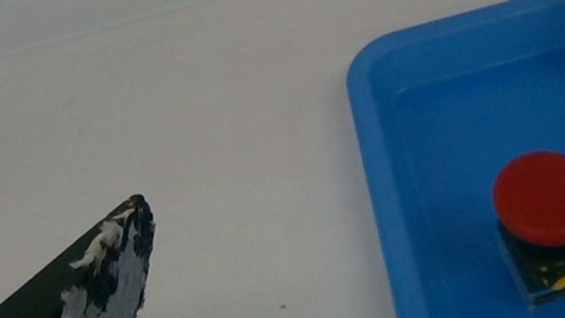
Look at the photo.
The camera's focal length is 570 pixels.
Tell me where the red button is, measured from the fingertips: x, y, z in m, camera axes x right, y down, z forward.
(0.066, 0.018, 0.109)
